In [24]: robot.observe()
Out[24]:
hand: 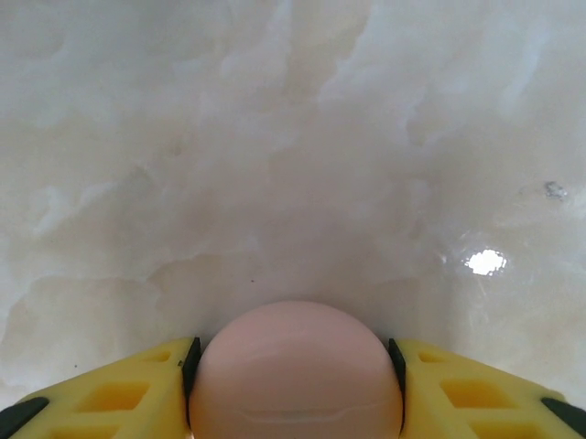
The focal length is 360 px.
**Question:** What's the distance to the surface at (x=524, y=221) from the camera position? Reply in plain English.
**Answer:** From the viewpoint of this photo, the surface at (x=524, y=221) is 8.6 centimeters away.

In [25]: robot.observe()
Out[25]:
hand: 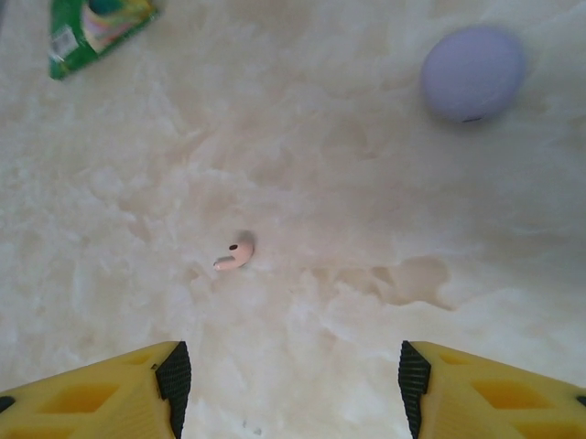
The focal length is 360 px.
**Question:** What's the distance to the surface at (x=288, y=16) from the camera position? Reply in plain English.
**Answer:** Along the camera's viewing axis, the surface at (x=288, y=16) is 25.8 centimeters out.

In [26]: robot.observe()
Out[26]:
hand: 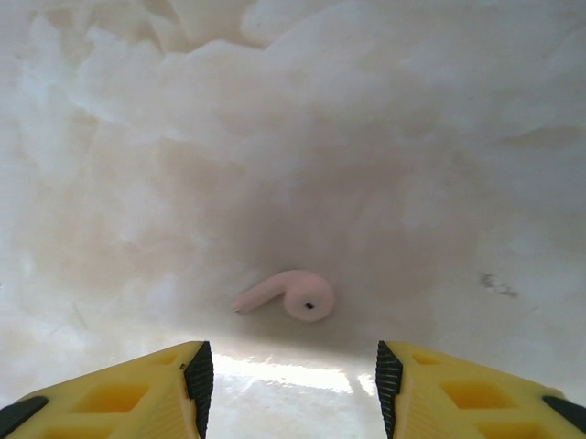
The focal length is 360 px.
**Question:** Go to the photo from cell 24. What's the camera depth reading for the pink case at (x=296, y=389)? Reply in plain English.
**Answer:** The distance from the camera to the pink case at (x=296, y=389) comes out to 7.3 centimeters.

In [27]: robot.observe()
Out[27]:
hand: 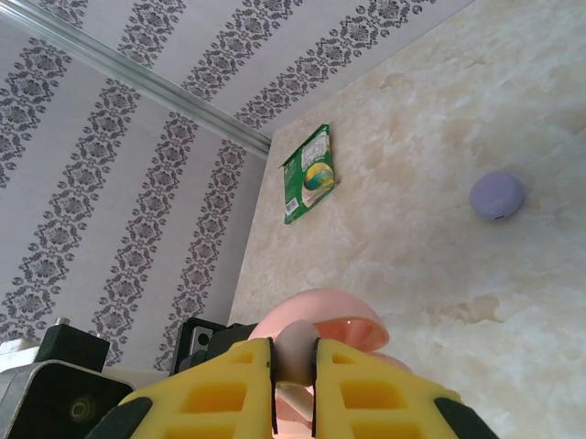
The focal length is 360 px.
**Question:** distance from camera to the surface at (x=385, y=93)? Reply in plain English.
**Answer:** In camera coordinates, the surface at (x=385, y=93) has a depth of 58.2 centimeters.

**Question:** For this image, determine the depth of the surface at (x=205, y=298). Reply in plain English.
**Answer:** The distance from the camera to the surface at (x=205, y=298) is 77.4 centimeters.

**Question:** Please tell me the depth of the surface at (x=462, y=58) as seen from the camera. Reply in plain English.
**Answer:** The depth of the surface at (x=462, y=58) is 47.3 centimeters.

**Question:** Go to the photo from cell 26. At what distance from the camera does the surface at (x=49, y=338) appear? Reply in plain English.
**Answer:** The distance from the camera to the surface at (x=49, y=338) is 13.5 centimeters.

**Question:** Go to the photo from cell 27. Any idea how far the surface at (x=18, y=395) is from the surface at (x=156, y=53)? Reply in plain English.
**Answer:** The estimated distance from the surface at (x=156, y=53) to the surface at (x=18, y=395) is 74.0 centimeters.

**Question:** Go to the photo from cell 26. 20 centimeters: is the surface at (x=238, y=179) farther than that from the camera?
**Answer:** no

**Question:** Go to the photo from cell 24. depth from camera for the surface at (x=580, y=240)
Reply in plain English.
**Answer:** The scene depth at the surface at (x=580, y=240) is 8.7 centimeters.

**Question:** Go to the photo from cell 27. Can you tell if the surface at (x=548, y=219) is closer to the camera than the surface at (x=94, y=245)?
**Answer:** yes

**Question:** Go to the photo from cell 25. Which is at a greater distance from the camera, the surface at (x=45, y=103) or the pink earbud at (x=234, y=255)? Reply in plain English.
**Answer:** Of the surface at (x=45, y=103) and the pink earbud at (x=234, y=255), the more distant from the viewpoint is the surface at (x=45, y=103).

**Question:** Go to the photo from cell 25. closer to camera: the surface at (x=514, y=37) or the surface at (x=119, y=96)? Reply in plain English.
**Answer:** In the depth comparison of the surface at (x=514, y=37) and the surface at (x=119, y=96), the closer one is the surface at (x=514, y=37).

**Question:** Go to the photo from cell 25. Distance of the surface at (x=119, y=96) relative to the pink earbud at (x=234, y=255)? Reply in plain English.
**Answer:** Between the pink earbud at (x=234, y=255) and the surface at (x=119, y=96), the distance is 20.3 centimeters.

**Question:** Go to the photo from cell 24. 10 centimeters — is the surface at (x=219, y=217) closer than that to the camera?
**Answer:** yes

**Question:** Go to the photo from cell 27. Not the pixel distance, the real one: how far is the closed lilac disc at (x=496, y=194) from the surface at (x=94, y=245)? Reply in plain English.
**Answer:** The real-world distance between the closed lilac disc at (x=496, y=194) and the surface at (x=94, y=245) is approximately 65.3 centimeters.

